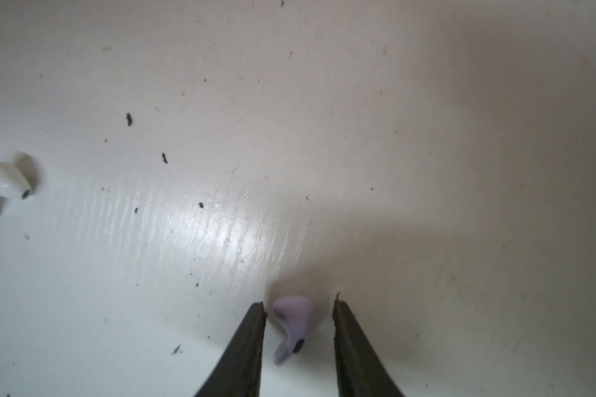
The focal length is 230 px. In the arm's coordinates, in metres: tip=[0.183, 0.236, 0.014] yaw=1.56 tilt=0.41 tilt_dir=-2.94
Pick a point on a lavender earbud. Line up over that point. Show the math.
Lavender earbud: pixel (293, 308)
Where the gripper would land: (295, 316)
Offset right in the picture: about -0.001 m
Offset up in the picture: about 0.004 m
Picture right, in the arm's axes = (cos(yaw), sin(yaw)) = (cos(1.56), sin(1.56)) = (0.011, 1.000)
Picture up, in the arm's axes = (-sin(yaw), cos(yaw)) = (-1.000, 0.011)
Move = offset right * picture right + offset up * picture up = -0.001 * (0.011, 1.000) + 0.004 * (-1.000, 0.011) = (-0.004, -0.001) m
New position = tip + move = (0.183, 0.236) + (-0.004, -0.001) = (0.179, 0.235) m
Distance to move = sqrt((-0.004)^2 + (-0.001)^2) = 0.004 m
Lined up to begin with (within 0.02 m)? 0.004 < 0.02, so yes
